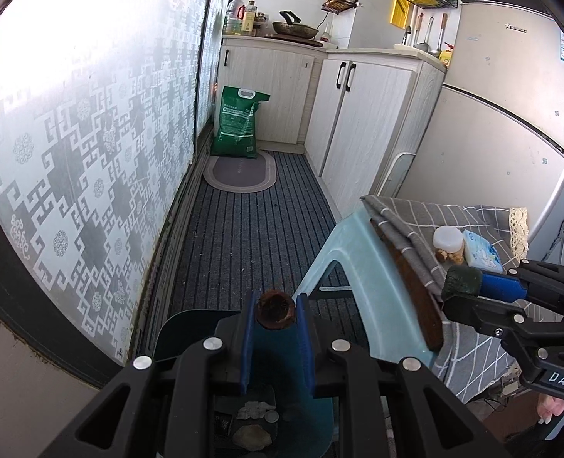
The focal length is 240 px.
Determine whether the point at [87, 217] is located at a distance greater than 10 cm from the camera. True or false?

True

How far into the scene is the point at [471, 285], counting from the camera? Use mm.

100 mm

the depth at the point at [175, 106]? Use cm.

56.0 cm

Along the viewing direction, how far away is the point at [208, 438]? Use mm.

40 mm

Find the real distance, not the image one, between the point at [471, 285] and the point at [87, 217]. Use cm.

38.7 cm

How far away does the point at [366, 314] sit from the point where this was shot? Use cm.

23.8 cm

